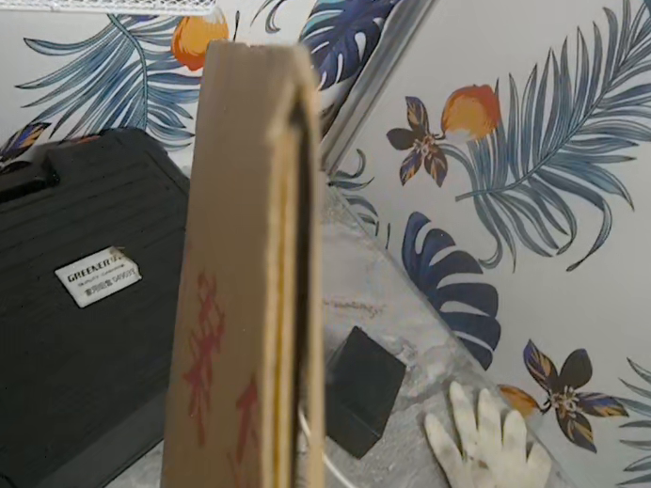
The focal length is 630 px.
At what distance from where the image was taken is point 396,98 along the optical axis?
3.037ft

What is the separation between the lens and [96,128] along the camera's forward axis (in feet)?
2.214

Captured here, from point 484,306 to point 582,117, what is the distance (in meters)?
0.270

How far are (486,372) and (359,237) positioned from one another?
0.250m

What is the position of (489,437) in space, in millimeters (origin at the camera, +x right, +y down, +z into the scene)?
(182, 202, 746)

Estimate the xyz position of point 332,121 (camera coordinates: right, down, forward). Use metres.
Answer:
(0.007, -0.184, 0.990)

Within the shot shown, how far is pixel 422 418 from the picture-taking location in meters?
0.724

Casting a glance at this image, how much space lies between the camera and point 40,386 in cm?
44.5

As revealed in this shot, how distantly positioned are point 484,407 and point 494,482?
0.092m

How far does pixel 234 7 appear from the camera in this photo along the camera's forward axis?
667mm

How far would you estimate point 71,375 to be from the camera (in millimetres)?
462

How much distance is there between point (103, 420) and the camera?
1.488ft

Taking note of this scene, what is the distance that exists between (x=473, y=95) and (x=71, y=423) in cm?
62.5

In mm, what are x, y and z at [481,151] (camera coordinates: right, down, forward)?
(202, -118, 848)

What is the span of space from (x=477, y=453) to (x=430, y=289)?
27.5 cm

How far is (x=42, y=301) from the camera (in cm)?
48.8

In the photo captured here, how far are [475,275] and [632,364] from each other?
0.212m

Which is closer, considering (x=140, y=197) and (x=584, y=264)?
(x=140, y=197)

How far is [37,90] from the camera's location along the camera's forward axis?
0.585 metres
